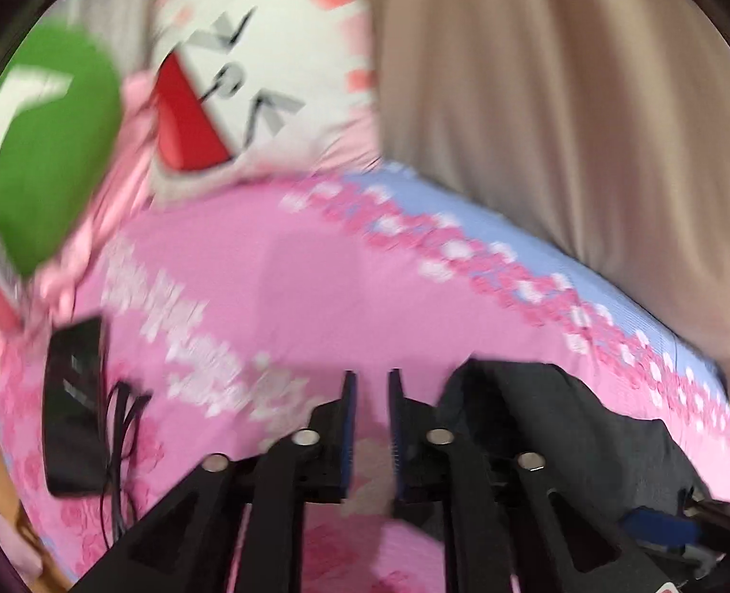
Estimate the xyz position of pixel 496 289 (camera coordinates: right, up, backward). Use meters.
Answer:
(0.151, 0.009, -0.318)

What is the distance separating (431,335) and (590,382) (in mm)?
202

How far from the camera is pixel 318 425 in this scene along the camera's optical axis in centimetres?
9.0

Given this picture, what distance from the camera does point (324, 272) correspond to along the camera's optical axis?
28.3 centimetres

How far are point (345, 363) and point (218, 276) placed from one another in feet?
0.475

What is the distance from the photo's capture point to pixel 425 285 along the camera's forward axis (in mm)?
299

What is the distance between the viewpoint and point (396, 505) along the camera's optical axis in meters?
0.157

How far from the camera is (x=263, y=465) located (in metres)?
0.067

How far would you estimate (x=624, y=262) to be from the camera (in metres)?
0.331

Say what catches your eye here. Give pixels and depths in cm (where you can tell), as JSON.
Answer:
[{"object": "black phone", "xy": [72, 407]}, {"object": "green cushion", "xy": [46, 144]}, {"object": "white cartoon-face pillow", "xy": [257, 82], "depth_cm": 27.2}, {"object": "bed", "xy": [323, 283], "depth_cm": 27.4}]

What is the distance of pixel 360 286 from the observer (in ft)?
0.917

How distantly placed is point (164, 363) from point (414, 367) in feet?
0.659

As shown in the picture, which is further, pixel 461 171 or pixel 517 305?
pixel 461 171

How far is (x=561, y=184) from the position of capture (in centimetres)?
32.9

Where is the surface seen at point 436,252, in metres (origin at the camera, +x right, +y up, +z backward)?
(0.084, 0.052, -0.339)

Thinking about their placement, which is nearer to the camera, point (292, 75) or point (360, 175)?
point (292, 75)

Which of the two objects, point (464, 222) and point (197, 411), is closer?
point (197, 411)

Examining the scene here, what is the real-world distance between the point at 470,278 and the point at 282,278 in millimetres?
204
